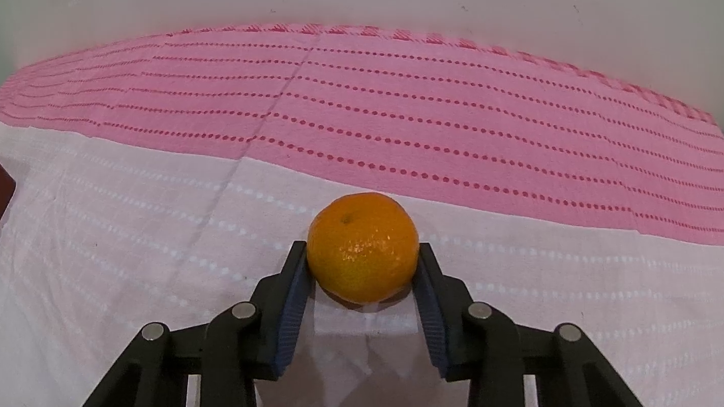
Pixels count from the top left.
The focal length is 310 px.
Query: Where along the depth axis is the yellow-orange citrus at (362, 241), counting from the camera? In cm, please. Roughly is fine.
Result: The yellow-orange citrus at (362, 241) sits about 10 cm away.
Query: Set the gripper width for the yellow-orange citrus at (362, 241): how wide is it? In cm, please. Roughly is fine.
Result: I'd estimate 4 cm.
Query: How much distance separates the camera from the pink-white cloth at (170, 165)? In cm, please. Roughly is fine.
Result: Its depth is about 16 cm.
